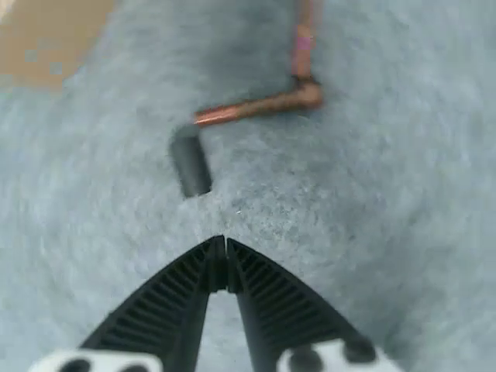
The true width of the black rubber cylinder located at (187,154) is 18 mm.
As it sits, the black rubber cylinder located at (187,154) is 16 mm tall.
